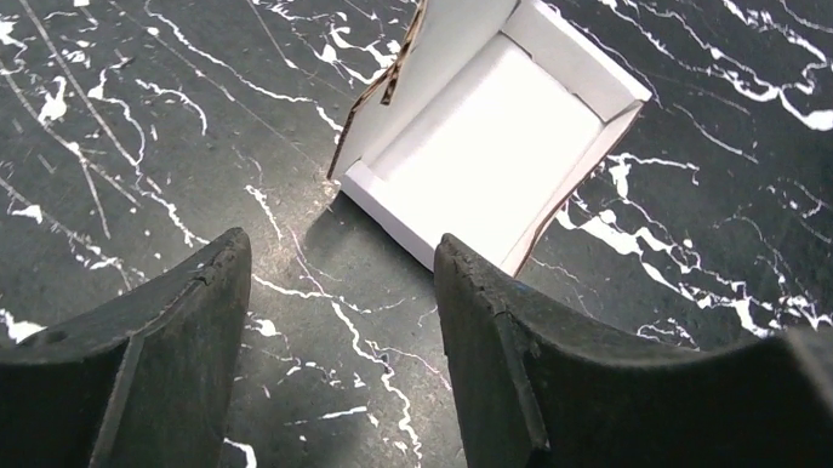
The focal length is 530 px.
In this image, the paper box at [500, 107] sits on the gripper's right.
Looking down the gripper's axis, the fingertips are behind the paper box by 115 mm.
